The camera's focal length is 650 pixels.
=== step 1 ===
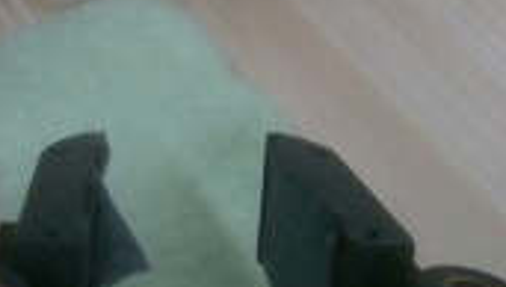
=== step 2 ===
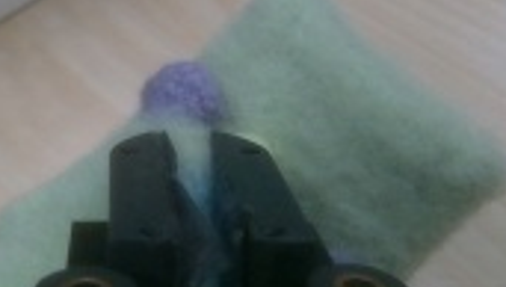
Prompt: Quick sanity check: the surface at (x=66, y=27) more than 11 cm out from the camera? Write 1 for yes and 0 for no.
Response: 1

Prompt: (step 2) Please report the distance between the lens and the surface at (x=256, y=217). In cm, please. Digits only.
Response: 7.9

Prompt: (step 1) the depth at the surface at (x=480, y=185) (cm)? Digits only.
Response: 16.6

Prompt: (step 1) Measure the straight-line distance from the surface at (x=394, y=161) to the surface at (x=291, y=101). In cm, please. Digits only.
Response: 2.9

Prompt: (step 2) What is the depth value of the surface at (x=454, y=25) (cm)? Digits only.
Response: 26.2

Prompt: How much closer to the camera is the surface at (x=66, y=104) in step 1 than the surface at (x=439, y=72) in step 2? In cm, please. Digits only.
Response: 8.9

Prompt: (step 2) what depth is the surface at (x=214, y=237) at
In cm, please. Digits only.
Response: 8.6

